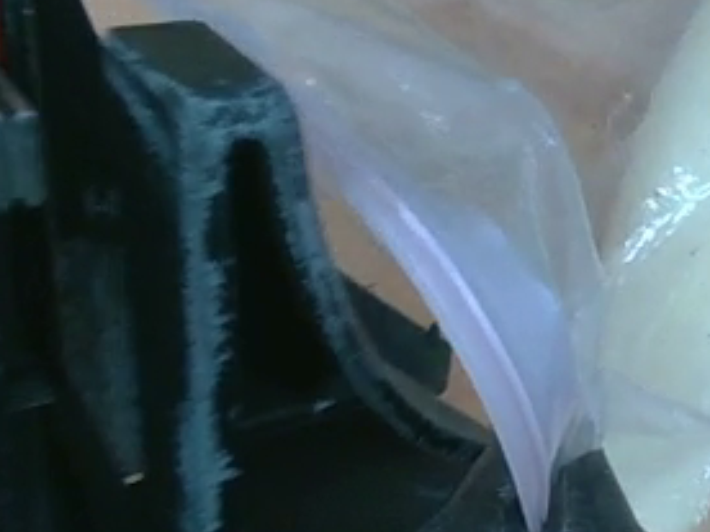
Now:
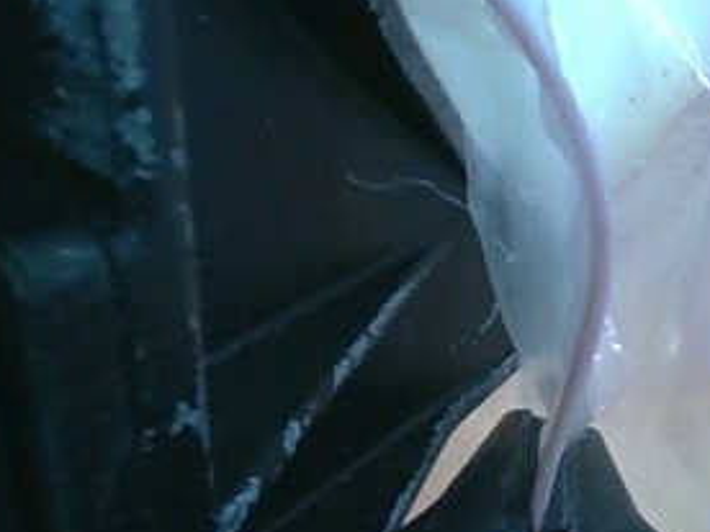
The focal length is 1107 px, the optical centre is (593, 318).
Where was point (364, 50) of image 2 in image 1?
moved
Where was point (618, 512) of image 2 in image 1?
on the gripper
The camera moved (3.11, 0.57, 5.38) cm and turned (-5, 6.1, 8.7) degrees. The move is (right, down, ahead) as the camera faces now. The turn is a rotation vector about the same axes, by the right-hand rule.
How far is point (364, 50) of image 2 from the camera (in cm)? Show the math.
Same point in image 1: it moved, so can't triangulate
Depth by eye ≈ 8.9 cm
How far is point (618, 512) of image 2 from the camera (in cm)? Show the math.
Same point in image 1: it moves with the camera, so can't triangulate
Depth by eye ≈ 11.1 cm
